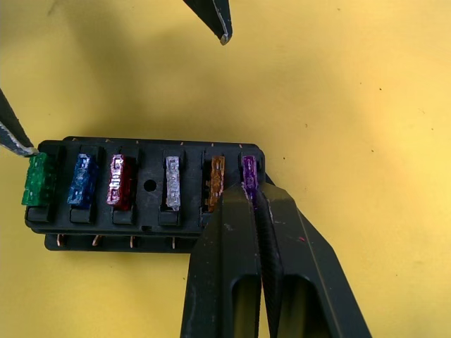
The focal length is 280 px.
1. Determine the length of the blue fuse near (x=80, y=196). Answer in meters. Leave out the unit.
0.019
2. What's the distance from my viewpoint to the purple fuse near (x=248, y=161), in meters? Leave out the unit.
0.106
3. How far into the scene is the green fuse near (x=41, y=174), counting from the camera, in meters? Leave out the unit.
0.096
4. depth of the blue fuse near (x=80, y=196)
Answer in meters. Leave out the unit.
0.094
5. From end to end, how long is the red fuse near (x=122, y=182), in meters? Leave out the unit.
0.018
